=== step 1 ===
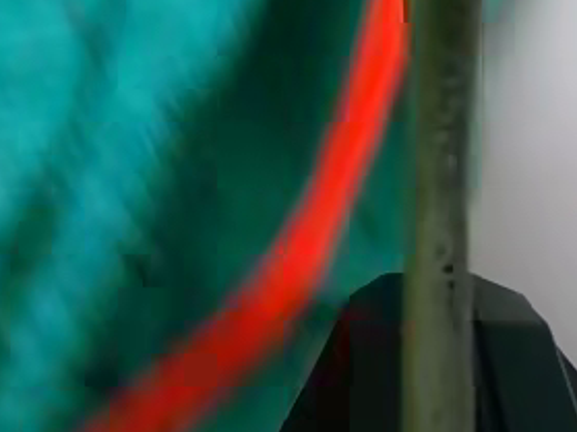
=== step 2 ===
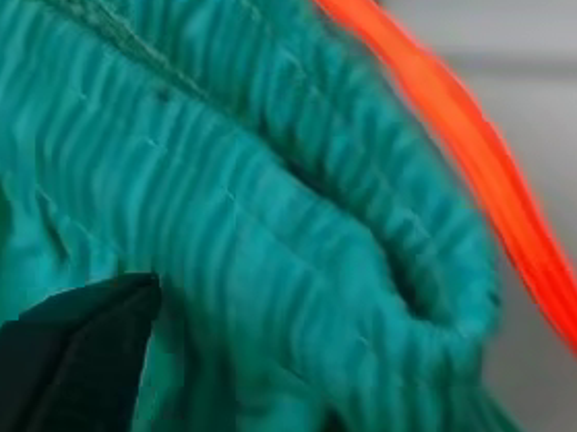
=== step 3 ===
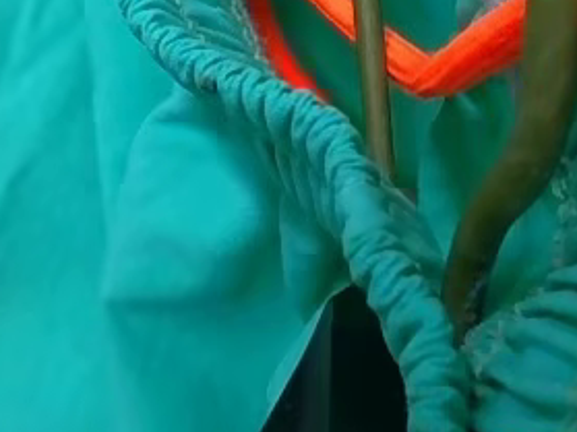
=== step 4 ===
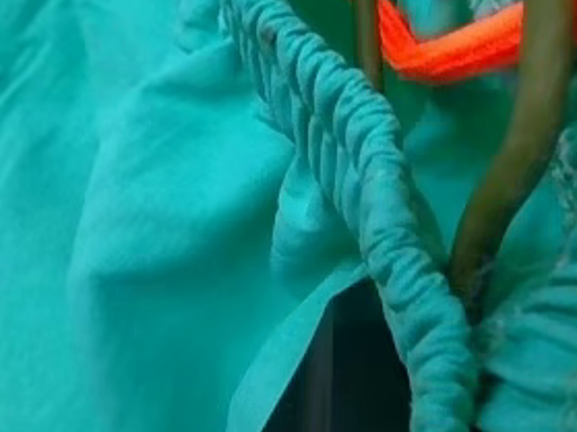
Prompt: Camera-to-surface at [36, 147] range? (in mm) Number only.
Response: 218

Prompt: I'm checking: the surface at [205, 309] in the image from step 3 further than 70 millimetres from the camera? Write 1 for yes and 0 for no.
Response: 1

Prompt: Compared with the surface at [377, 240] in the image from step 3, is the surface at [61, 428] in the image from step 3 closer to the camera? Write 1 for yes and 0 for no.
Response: 0

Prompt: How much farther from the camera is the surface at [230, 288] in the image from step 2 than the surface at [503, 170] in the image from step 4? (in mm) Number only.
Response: 30

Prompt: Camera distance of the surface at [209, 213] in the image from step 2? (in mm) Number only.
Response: 97

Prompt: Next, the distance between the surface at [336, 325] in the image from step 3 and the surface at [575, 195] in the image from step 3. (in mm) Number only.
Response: 22

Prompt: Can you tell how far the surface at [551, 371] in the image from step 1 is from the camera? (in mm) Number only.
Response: 68

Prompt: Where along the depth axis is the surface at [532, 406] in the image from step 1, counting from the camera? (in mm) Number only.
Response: 65

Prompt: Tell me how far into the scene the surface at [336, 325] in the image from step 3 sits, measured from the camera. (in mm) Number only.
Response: 67

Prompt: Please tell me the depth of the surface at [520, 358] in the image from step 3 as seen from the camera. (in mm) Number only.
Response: 59

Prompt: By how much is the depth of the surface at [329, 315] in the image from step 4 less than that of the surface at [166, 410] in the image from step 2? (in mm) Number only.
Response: 32

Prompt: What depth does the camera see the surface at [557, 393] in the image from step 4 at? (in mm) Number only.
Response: 57

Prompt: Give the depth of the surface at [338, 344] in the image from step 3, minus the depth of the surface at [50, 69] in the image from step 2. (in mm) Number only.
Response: -37

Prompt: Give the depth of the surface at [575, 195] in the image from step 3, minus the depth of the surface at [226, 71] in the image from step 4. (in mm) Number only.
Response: -50

